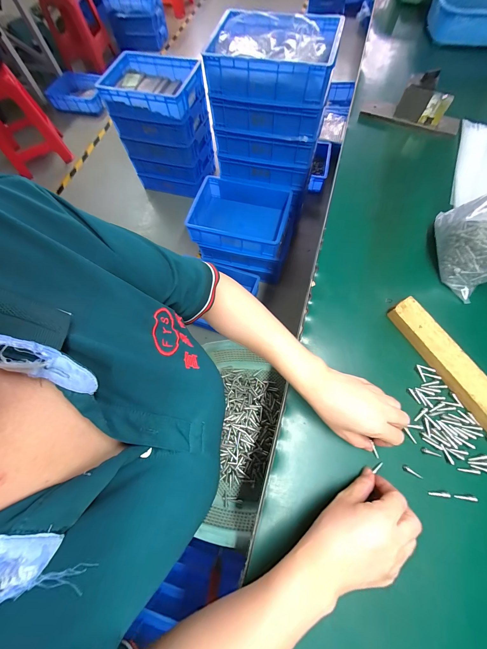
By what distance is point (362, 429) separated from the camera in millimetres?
287

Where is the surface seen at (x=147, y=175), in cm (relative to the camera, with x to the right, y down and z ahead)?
(-55.4, -86.3, 144.7)

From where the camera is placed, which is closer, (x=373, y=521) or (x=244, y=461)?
(x=373, y=521)

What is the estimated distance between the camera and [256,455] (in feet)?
1.442

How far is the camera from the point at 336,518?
26.7cm

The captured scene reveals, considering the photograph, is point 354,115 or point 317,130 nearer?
point 354,115

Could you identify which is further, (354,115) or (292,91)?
(292,91)

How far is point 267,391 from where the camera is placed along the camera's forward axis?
493mm

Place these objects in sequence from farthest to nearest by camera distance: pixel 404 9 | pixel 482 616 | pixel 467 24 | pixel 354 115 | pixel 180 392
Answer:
pixel 404 9 → pixel 467 24 → pixel 354 115 → pixel 482 616 → pixel 180 392

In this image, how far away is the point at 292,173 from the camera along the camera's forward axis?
104.2 centimetres

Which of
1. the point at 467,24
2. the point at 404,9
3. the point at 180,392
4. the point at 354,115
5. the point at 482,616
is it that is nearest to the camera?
the point at 180,392

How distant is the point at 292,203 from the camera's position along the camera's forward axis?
1.171 meters

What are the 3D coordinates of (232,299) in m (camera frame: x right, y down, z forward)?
(-0.015, -0.034, 0.348)

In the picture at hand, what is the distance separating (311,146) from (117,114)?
0.928 meters

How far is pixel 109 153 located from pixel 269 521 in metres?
2.415

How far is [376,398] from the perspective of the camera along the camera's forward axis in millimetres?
301

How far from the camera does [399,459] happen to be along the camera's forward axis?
12.92 inches

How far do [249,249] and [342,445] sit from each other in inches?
34.75

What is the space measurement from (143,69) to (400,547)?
182.5 centimetres

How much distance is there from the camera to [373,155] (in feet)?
1.827

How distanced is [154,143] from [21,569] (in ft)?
5.101

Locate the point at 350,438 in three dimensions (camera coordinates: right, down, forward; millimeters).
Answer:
(134, 143, 314)

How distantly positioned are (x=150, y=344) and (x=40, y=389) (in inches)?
3.23
